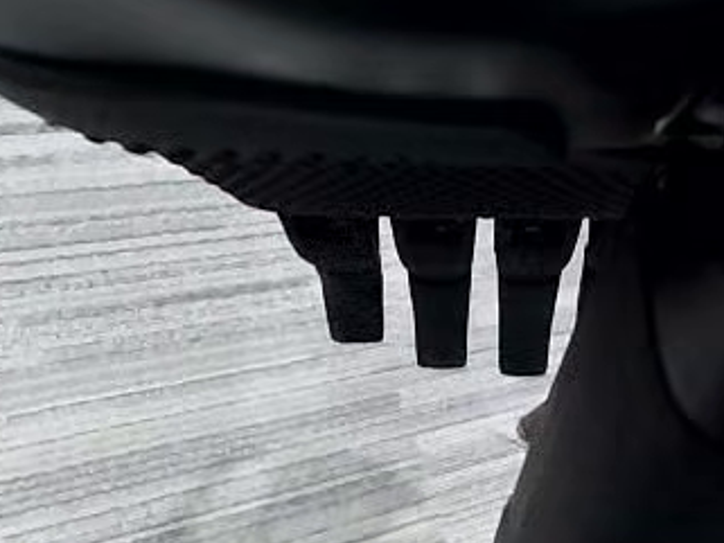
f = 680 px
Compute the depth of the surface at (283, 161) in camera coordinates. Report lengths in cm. It's 7.4 cm away.
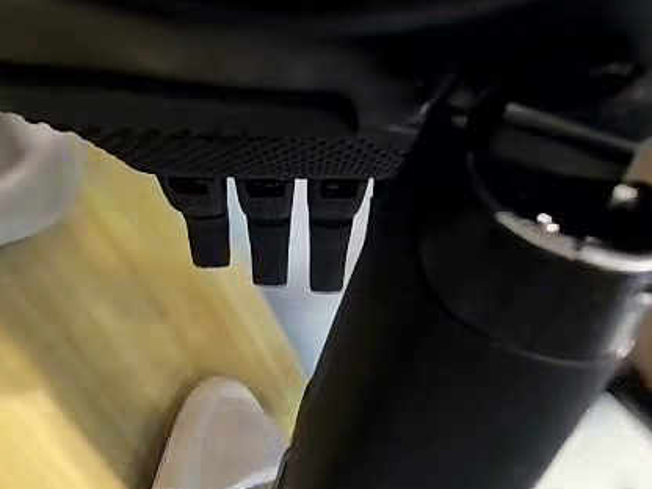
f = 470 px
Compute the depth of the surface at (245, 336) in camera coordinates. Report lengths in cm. It's 39.2 cm away.
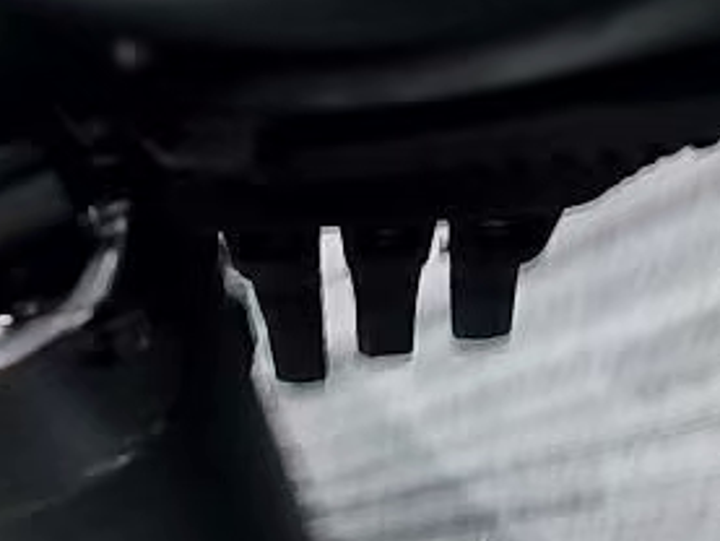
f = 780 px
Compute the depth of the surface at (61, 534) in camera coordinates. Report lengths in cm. It's 6.2 cm away.
